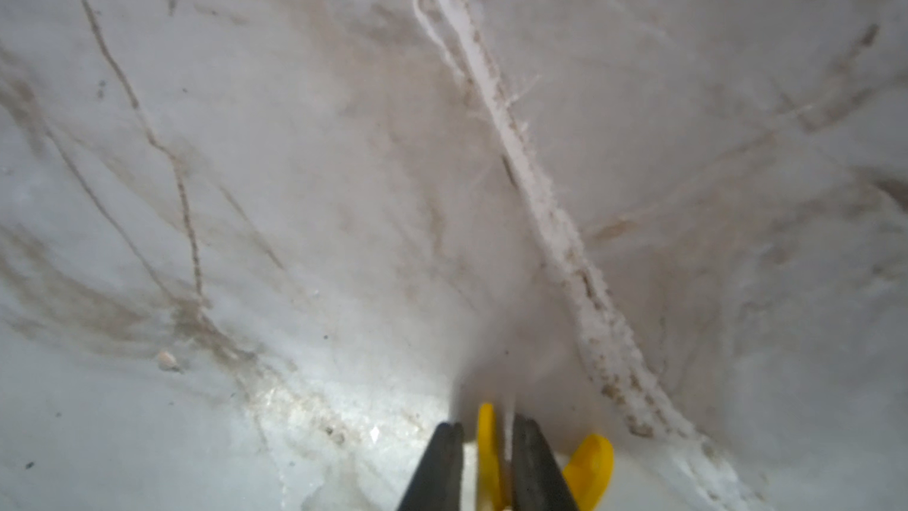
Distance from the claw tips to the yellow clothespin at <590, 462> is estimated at 2 centimetres.
